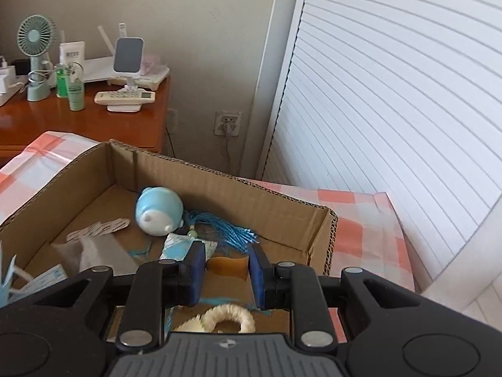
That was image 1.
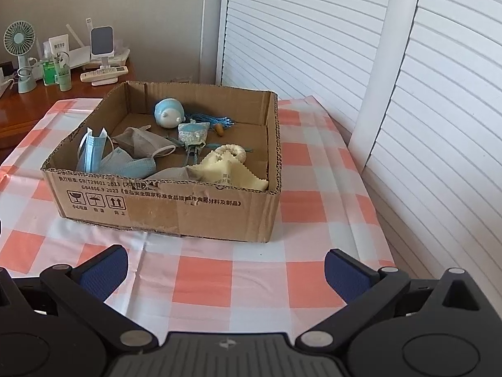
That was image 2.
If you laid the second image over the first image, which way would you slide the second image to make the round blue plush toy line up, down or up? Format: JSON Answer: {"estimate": "down"}
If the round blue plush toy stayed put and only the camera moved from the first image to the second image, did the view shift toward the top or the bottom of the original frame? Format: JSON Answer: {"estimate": "the bottom"}
